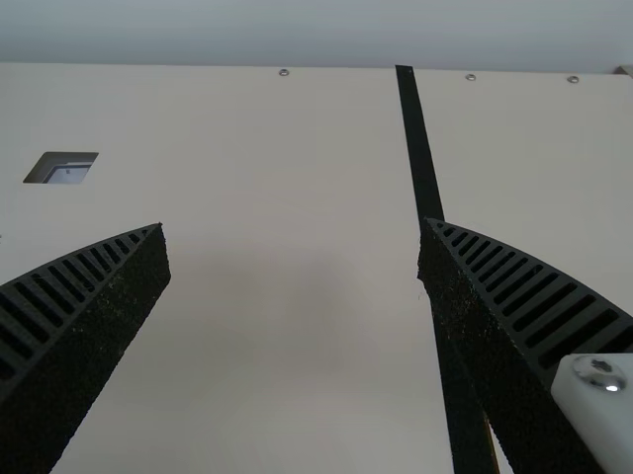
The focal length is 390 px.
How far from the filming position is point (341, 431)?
0.835ft

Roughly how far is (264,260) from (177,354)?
10.4cm

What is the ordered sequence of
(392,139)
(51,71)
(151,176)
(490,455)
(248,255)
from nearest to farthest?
(490,455) → (248,255) → (151,176) → (392,139) → (51,71)

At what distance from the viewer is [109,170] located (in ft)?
1.360

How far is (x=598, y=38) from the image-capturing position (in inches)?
21.69

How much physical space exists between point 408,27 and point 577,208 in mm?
345

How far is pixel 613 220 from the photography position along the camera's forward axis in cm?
37.3

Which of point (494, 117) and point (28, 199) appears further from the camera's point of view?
point (494, 117)

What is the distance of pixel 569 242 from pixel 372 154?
0.691 ft

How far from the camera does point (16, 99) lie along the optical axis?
1.634 feet

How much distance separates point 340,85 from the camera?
519mm

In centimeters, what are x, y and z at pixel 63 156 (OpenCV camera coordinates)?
(-28.3, -9.0, 42.9)

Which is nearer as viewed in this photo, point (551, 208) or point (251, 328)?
point (251, 328)

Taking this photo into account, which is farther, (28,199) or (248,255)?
(28,199)

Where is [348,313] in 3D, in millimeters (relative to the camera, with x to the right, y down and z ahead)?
(25, 61, 309)

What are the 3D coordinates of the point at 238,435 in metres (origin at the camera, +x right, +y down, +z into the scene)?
(-0.052, 0.131, 0.253)

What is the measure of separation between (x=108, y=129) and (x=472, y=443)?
484 mm

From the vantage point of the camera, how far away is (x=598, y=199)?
15.35 inches

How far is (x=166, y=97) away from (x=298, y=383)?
1.337 ft

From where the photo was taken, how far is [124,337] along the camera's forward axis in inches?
3.86

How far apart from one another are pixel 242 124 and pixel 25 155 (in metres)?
0.243

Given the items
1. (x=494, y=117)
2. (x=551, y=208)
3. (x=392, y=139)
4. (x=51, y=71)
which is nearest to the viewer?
(x=551, y=208)

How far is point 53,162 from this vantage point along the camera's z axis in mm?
424
